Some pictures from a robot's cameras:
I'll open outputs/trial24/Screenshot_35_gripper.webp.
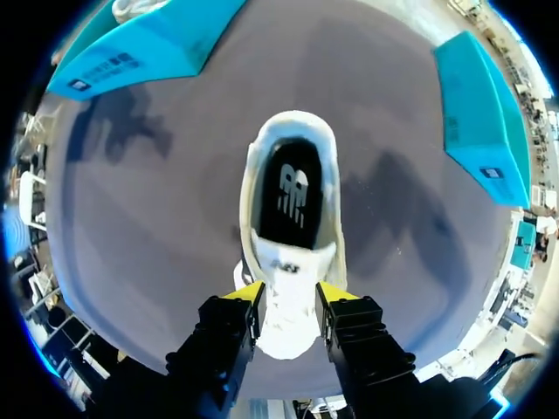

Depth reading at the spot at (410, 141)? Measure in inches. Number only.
8.8

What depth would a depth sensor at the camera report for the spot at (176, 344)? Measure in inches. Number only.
9.2

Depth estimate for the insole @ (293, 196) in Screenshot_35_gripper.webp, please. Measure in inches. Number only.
7.0

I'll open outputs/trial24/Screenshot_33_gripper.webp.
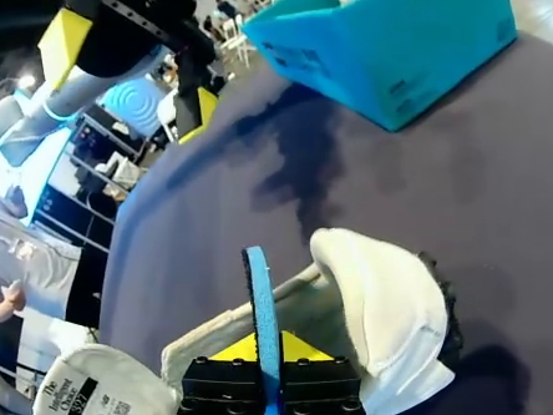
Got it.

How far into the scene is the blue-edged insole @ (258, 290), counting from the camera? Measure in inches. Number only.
3.7

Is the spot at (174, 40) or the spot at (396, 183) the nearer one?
spot at (174, 40)

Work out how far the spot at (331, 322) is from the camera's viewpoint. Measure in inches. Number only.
5.1

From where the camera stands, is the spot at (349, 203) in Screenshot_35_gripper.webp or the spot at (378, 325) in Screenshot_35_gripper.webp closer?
spot at (378, 325) in Screenshot_35_gripper.webp

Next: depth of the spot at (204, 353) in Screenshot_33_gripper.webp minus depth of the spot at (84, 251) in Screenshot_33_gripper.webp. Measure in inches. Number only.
-35.2

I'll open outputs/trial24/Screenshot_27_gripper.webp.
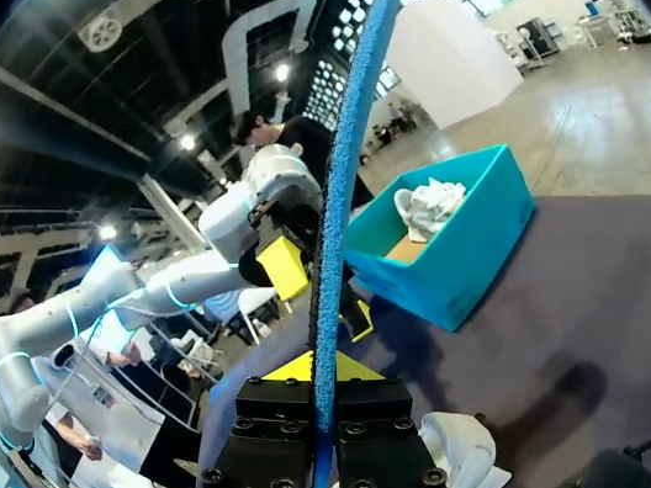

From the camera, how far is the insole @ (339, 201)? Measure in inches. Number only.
2.7

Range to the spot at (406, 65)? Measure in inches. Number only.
183.5

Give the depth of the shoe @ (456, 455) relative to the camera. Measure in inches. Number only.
4.9

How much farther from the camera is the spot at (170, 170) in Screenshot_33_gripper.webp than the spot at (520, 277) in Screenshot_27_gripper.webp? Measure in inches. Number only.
12.1

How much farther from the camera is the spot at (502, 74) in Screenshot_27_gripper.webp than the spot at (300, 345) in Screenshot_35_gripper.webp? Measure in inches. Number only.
138.7

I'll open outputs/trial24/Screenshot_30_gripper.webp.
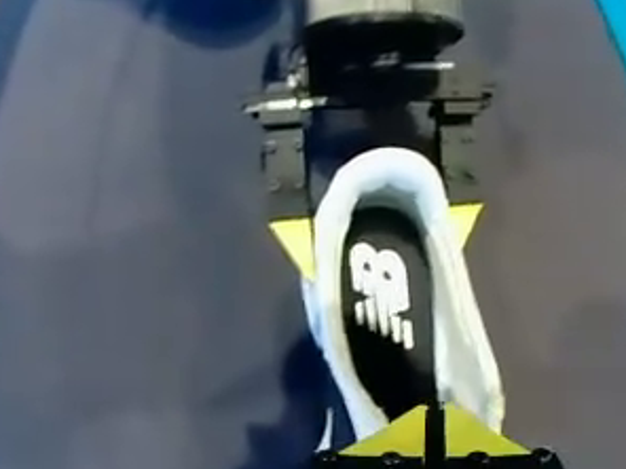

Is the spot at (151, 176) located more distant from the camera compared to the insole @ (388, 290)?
yes

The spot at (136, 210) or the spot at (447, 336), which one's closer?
spot at (447, 336)

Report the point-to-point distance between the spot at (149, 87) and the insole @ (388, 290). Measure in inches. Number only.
9.5

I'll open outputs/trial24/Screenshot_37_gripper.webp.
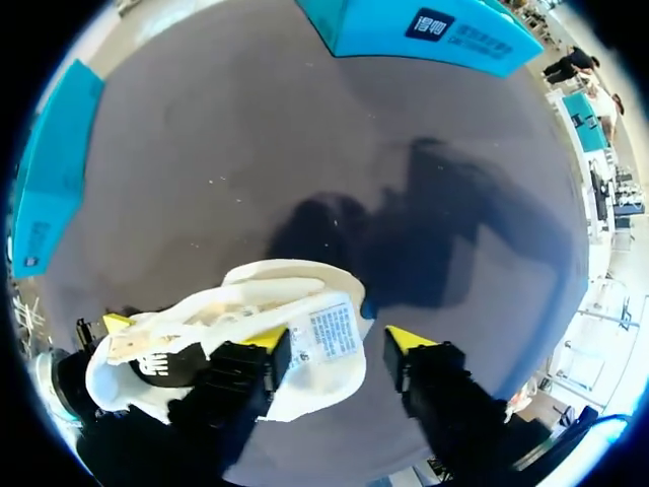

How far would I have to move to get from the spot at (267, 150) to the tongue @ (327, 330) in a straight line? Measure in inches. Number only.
6.3

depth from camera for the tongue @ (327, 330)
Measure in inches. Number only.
4.4

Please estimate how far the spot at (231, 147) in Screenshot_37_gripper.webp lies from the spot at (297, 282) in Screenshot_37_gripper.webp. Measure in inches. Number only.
5.7

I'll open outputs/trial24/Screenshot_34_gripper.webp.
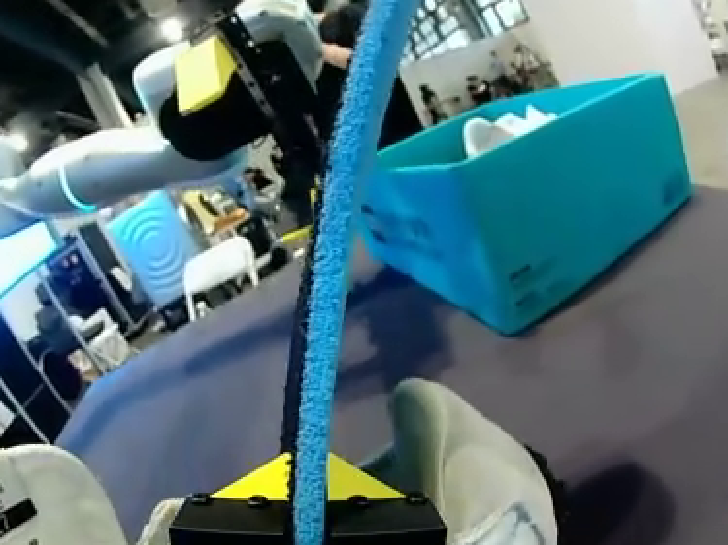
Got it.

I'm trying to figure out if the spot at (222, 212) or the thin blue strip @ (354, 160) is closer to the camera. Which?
thin blue strip @ (354, 160)

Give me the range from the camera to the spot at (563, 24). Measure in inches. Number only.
174.0

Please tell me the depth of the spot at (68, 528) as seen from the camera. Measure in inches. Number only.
3.5

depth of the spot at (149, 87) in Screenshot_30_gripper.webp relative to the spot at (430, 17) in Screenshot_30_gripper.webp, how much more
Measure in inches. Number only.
6.9

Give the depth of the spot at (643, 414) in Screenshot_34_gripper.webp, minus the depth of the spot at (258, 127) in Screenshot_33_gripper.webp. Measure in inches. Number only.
-9.7

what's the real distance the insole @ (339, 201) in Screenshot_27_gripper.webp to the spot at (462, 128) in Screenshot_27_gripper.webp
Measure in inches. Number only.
215.1

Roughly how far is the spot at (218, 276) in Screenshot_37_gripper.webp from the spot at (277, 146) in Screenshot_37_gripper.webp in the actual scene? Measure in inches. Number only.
5.2

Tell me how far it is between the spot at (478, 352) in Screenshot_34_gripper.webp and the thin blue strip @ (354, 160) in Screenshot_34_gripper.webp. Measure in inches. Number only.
10.5

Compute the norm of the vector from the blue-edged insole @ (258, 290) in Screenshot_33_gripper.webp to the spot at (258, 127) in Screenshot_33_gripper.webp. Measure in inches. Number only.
14.6

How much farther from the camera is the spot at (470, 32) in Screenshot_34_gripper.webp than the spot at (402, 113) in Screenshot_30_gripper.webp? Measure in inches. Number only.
236.3

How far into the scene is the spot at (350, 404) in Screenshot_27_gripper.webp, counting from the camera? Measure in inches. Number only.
2.8

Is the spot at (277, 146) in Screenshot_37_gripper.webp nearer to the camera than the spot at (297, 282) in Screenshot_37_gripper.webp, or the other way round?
spot at (297, 282) in Screenshot_37_gripper.webp

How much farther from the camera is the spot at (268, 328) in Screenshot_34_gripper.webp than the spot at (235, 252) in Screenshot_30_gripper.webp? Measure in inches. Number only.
10.6

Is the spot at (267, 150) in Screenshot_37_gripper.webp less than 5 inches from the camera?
no

